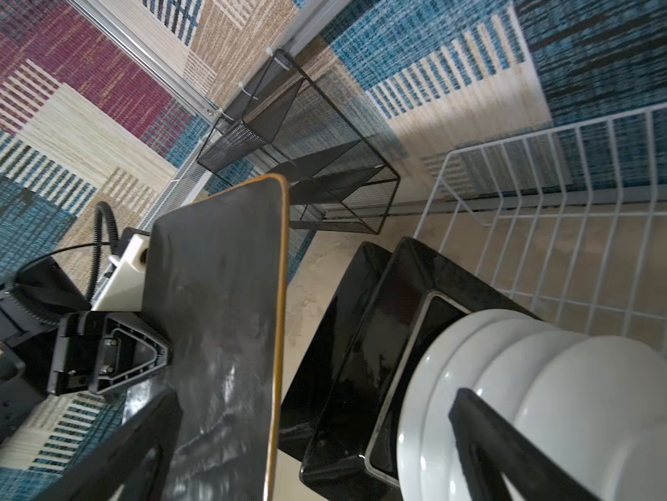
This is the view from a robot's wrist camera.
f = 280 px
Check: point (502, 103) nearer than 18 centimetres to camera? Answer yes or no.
no

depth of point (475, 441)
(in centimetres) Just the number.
8.5

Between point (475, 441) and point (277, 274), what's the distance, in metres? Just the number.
0.111

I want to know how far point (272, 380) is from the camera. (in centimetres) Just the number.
15.1

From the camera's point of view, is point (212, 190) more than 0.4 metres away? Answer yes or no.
yes

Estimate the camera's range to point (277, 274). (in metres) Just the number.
0.159

